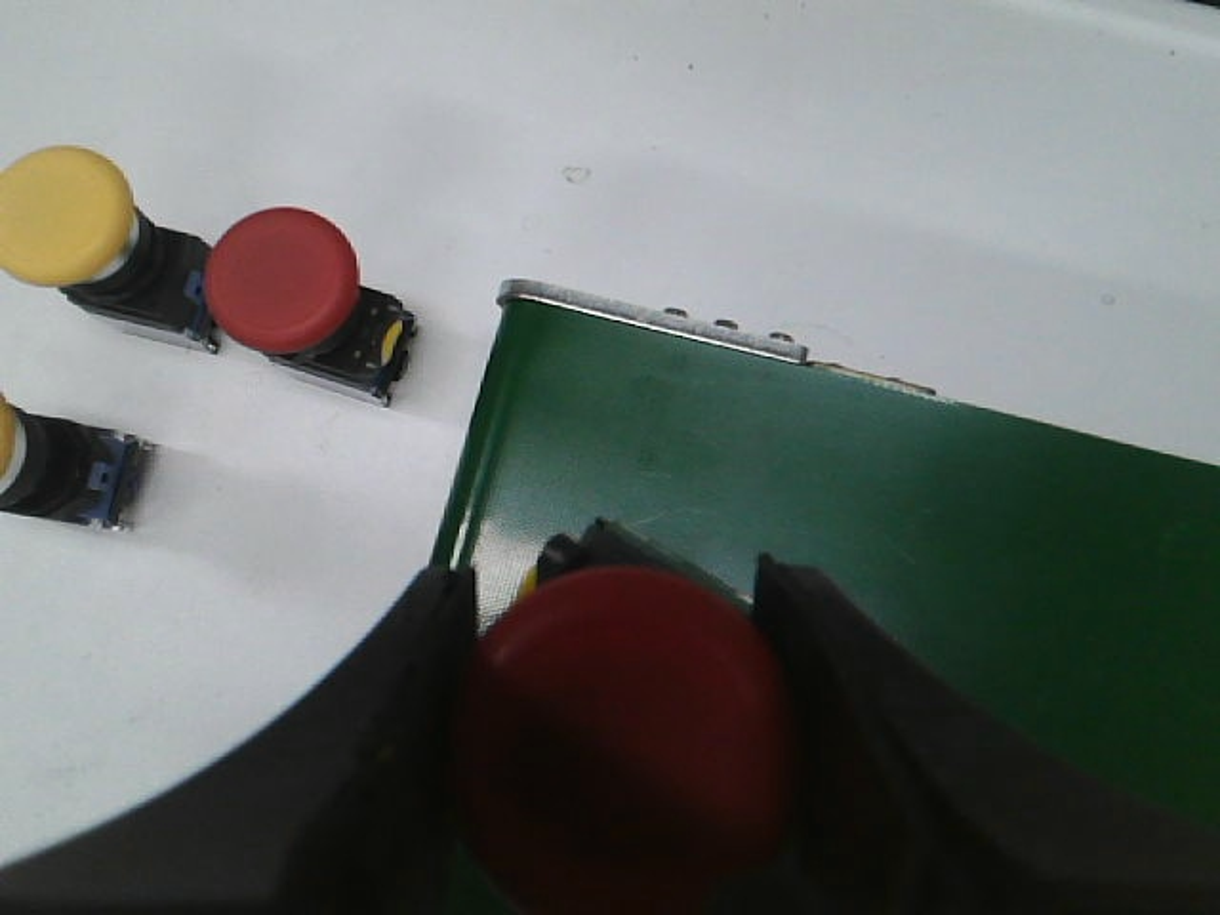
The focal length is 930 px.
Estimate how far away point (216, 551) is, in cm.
29.7
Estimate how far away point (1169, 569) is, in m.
0.226
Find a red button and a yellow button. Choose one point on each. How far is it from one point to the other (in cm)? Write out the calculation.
Red button: pixel (281, 277), depth ~ 23.6 cm
Yellow button: pixel (65, 199), depth ~ 24.0 cm
Offset in the image plane ~ 6.0 cm
Depth offset = 24.0 - 23.6 = 0.4 cm
Distance = sqrt(offset in the image plane**2 + depth offset**2) = sqrt(6.0**2 + 0.4**2) = 6.0 cm
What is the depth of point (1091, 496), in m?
0.229
